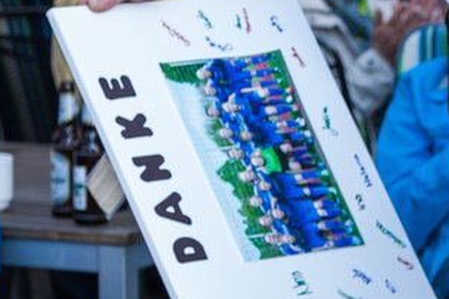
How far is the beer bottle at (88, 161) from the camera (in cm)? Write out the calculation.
Endpoints: (83, 102), (89, 225)
True span ≈ 24.4 cm
Span in pixels = √((89 − 83)² + (225 − 102)²) = 123 px
Focal length ≈ 2560 px
Distance = focal length × true span ÷ span in pixels = 2560 × 24.4 ÷ 123 = 507.8 cm
